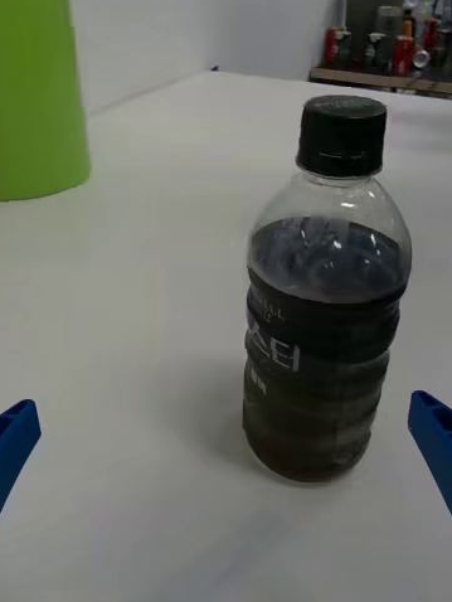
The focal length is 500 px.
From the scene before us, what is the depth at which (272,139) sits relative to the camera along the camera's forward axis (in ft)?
2.245

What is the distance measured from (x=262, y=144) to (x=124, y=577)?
1.845 ft

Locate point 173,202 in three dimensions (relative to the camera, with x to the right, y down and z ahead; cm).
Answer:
(-5.6, -10.6, 52.4)

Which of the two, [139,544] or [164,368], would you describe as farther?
[164,368]

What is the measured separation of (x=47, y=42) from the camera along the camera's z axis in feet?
1.506

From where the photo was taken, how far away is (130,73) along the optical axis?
0.810 metres

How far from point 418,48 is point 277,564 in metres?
1.753

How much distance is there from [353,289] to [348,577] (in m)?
0.132

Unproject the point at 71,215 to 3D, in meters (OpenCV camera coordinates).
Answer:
(-0.157, -0.087, 0.497)

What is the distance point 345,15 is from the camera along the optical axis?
1.672m

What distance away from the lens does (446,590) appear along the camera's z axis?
219 mm

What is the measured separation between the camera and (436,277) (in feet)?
1.364

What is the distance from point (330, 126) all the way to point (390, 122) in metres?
0.671

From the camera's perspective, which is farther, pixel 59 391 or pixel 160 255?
pixel 160 255

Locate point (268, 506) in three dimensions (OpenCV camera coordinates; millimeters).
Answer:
(21, 101, 250)

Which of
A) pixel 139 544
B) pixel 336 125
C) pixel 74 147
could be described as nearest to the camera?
pixel 336 125

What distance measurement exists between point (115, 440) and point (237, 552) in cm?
9.2

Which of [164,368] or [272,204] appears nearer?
[272,204]

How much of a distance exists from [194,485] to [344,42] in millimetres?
1677

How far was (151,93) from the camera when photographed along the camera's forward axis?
0.875 metres

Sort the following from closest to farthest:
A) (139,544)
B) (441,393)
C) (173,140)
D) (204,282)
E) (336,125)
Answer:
1. (336,125)
2. (139,544)
3. (441,393)
4. (204,282)
5. (173,140)

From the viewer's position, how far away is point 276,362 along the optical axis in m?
0.217

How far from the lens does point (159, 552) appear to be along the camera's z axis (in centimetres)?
23.3
